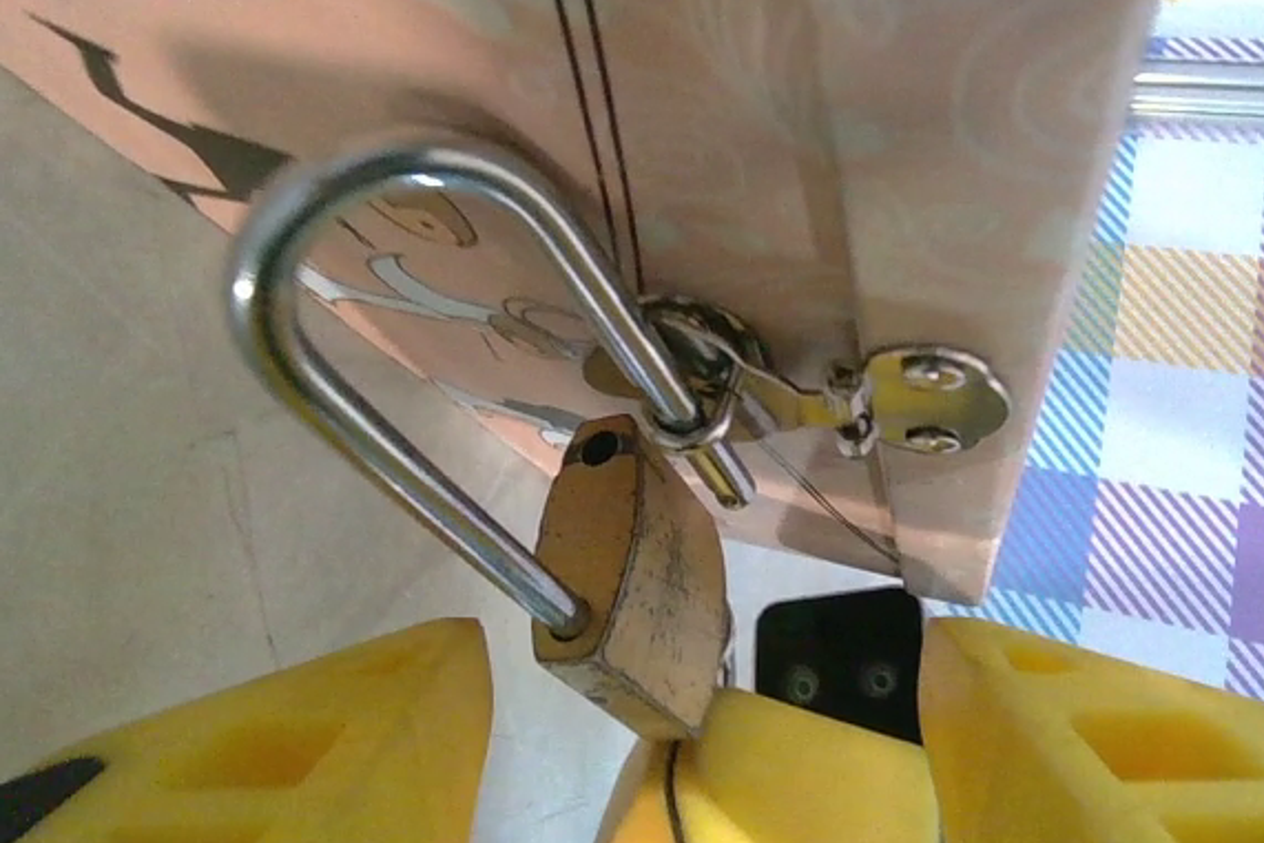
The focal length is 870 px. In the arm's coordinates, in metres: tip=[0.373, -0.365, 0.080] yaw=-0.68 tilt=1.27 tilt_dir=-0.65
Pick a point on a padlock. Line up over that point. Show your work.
Padlock: at (627, 538)
Where the gripper would land: (631, 649)
Error right in the image ≈ 0.005 m
Error up in the image ≈ 0.010 m
Image right, in the arm's axes = (cos(yaw), sin(yaw)) = (cos(-0.68), sin(-0.68)) = (0.778, -0.629)
Image up, in the arm's axes = (-sin(yaw), cos(yaw)) = (0.629, 0.778)
Move = error right × image right + error up × image up = 0.005 × (0.778, -0.629) + 0.010 × (0.629, 0.778) = (0.010, 0.005) m
New position = tip + move = (0.373, -0.365) + (0.010, 0.005) = (0.383, -0.360) m
Distance to move = √(0.010² + 0.005²) = 0.011 m
Lined up before moving (within 0.02 m)? 0.011 < 0.02, so yes
